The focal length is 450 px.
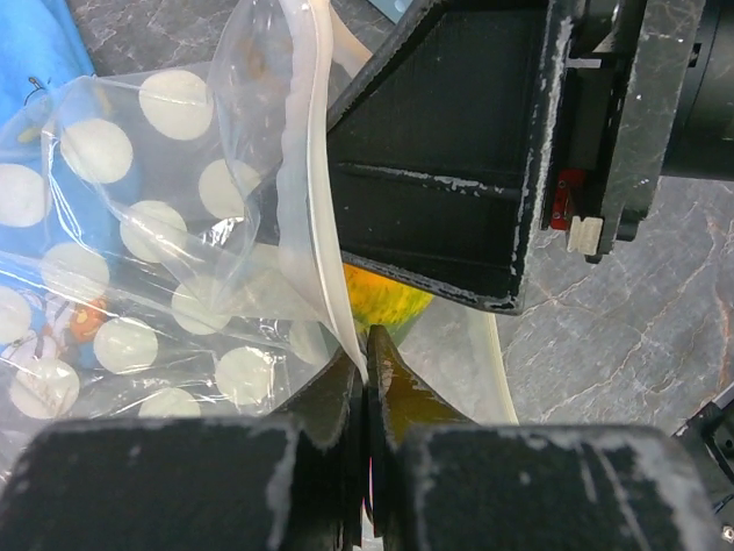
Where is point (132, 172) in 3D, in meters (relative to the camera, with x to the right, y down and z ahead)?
(-0.146, -0.064, 0.283)

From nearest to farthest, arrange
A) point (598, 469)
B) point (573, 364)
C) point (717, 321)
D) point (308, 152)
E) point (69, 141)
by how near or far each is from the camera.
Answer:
point (598, 469), point (308, 152), point (69, 141), point (573, 364), point (717, 321)

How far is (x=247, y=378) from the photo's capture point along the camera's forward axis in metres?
0.283

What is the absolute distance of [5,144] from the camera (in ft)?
0.857

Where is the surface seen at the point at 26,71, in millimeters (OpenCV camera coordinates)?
(-184, -110, 245)

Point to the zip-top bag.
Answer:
(146,219)

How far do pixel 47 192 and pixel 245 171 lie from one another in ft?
0.382

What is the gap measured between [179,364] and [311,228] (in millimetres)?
207

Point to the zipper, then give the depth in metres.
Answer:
(324, 230), 0.116 metres

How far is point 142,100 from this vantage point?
0.940 feet

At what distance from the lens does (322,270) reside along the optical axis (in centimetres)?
11.9

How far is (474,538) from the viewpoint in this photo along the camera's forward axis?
0.028 meters

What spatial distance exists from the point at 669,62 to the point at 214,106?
277 millimetres

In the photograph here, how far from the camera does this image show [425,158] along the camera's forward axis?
3.92 inches

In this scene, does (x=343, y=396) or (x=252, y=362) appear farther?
(x=252, y=362)

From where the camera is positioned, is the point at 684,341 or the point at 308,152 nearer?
the point at 308,152

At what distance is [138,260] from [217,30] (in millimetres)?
168

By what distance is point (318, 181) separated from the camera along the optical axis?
0.114 m

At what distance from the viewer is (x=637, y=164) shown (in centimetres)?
9.4
